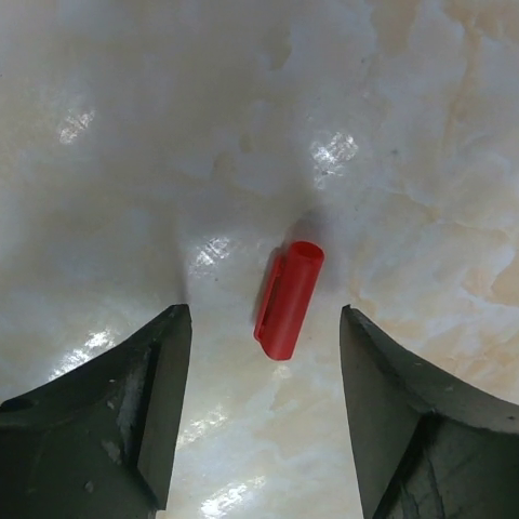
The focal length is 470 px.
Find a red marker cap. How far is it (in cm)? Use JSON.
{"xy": [290, 300], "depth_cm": 14.5}
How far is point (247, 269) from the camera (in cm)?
14.9
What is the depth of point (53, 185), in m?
0.125
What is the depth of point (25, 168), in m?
0.121
